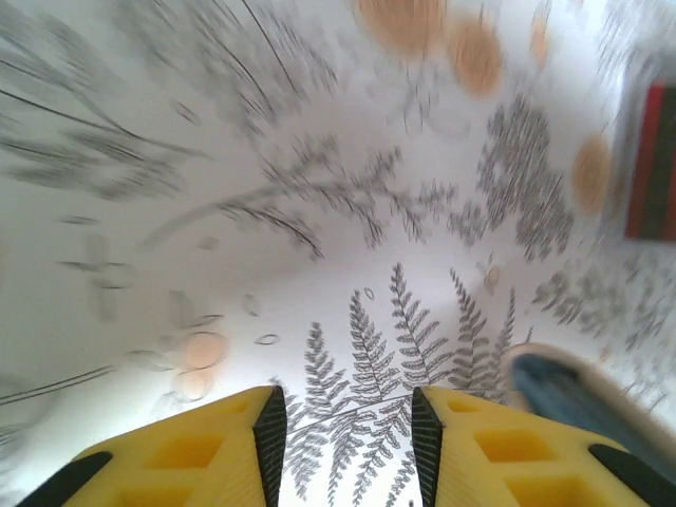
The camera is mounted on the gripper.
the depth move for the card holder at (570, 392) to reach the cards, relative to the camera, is farther
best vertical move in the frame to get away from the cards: down
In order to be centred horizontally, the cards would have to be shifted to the left.
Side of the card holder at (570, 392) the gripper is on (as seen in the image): left
